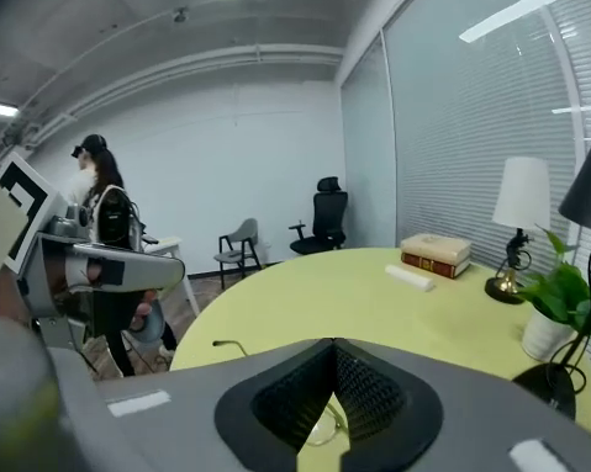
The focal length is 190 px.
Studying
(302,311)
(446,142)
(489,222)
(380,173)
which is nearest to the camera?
(302,311)

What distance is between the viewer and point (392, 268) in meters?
0.556

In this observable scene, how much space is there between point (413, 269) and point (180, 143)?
3.016 meters

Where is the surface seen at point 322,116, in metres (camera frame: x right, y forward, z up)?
(0.317, 2.309, 1.651)

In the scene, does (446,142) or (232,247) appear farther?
(232,247)

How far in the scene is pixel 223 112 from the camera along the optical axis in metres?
2.278

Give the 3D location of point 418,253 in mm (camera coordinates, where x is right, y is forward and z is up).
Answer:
(436, 568, -60)

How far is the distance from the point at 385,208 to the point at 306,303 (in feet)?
4.107

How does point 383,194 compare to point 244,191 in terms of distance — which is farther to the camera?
point 244,191

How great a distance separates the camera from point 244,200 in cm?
253.9

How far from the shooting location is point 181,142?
7.615 ft

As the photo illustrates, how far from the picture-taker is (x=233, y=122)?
231.5 cm

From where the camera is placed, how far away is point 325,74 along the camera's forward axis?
7.191ft

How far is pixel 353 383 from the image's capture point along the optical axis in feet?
0.243

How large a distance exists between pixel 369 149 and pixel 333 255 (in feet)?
4.194

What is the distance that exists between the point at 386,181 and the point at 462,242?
38.82 inches

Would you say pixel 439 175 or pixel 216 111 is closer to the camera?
pixel 439 175

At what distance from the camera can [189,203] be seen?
8.210 feet

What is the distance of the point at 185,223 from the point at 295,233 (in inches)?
61.85

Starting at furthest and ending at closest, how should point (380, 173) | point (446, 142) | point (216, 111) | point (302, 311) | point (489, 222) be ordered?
point (216, 111)
point (380, 173)
point (446, 142)
point (489, 222)
point (302, 311)

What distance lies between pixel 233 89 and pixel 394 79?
85.02 inches

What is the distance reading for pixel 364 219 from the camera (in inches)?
74.38

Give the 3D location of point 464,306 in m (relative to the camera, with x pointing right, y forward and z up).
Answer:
(0.417, 0.330, -0.179)
